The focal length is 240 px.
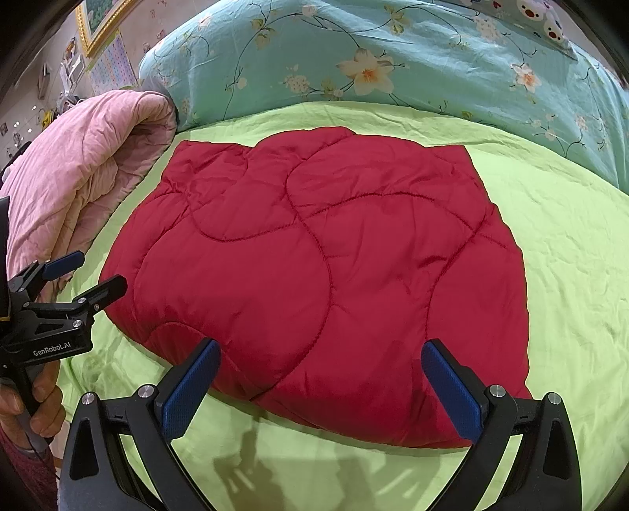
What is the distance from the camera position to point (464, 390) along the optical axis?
67 millimetres

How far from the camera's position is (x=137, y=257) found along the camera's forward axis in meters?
0.207

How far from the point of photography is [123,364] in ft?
0.735

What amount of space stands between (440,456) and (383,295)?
143 mm

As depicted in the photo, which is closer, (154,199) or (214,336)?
(214,336)

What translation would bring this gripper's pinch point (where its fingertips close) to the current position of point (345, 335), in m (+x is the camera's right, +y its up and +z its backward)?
(0.015, -0.003, -0.007)

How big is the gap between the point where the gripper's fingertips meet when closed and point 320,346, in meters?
0.011

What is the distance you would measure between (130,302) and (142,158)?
556 millimetres

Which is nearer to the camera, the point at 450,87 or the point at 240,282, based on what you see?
the point at 240,282

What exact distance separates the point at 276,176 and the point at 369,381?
7.76 inches

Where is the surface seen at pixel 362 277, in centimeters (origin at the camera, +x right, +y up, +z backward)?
(2.9, -0.6, -15.3)

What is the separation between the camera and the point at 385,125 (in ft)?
1.257

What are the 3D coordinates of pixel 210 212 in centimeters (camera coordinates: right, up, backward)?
(-10.2, 5.2, -21.0)

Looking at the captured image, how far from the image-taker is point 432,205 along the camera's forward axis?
0.179 meters

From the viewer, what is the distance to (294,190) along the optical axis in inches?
8.18

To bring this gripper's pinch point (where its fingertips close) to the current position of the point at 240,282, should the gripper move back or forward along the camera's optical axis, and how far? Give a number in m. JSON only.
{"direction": "forward", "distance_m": 0.033}

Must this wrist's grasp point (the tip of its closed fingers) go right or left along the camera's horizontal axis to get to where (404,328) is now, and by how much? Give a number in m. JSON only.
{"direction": "right", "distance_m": 0.049}

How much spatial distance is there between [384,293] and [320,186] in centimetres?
11.2

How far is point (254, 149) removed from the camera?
0.917 ft

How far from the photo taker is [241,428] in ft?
0.573

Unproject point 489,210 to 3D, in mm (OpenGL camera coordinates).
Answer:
(159, 53, -180)

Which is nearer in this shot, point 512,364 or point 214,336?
point 512,364

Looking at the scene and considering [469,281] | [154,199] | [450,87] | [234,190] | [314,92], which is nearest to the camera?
[469,281]

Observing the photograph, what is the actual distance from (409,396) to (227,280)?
0.461 ft

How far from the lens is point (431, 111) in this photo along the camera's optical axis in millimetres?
357

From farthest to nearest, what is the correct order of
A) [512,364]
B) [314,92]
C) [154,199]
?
[314,92], [154,199], [512,364]

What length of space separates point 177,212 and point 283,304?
17.4 cm
